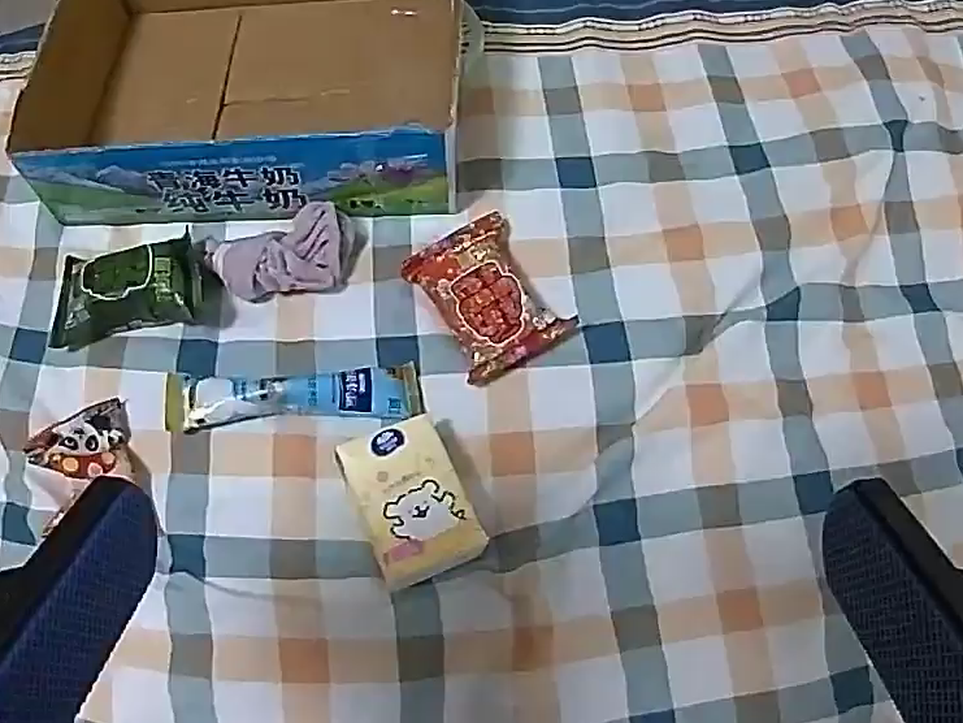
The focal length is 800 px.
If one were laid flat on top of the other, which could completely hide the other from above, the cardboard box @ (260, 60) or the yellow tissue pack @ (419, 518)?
The cardboard box.
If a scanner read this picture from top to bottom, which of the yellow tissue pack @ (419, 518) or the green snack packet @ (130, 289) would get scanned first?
The green snack packet.
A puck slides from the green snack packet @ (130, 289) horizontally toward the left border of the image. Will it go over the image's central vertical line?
No.
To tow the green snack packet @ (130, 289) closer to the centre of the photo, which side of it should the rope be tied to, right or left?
Right.
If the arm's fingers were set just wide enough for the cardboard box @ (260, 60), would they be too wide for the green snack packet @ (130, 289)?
Yes.
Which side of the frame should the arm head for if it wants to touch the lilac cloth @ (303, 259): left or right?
Left.
